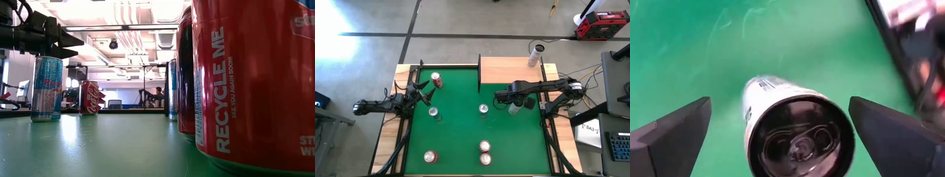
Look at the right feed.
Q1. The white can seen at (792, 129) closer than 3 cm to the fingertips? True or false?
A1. true

